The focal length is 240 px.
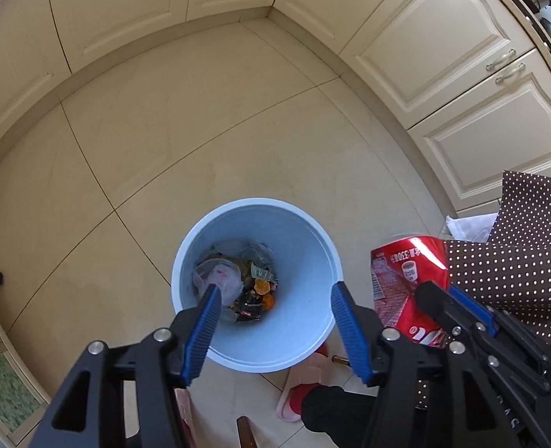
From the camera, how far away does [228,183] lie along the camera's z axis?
594 millimetres

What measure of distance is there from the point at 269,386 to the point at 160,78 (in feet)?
3.134

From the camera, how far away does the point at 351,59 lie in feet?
2.400

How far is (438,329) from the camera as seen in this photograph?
10.7cm

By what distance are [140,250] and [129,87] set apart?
1.679 ft

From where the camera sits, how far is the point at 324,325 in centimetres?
32.9

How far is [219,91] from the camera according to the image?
0.644 meters

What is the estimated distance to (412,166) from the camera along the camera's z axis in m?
0.871

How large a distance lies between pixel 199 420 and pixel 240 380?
172 millimetres

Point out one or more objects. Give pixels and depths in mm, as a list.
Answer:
- crumpled plastic bag (218, 276): 466 mm
- pale blue bin (322, 236): 347 mm

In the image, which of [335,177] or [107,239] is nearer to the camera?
[107,239]

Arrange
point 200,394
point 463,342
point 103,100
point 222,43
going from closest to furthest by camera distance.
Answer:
point 463,342
point 200,394
point 103,100
point 222,43

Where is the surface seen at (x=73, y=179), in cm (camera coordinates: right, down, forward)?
(-53.4, -12.1, 45.3)

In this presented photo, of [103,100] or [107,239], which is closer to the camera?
[107,239]

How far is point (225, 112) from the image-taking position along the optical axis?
634mm

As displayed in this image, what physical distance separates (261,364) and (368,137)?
0.822 meters

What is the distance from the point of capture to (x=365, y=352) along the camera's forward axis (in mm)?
71

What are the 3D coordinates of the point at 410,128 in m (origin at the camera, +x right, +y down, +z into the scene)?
(0.520, -0.370, 0.760)
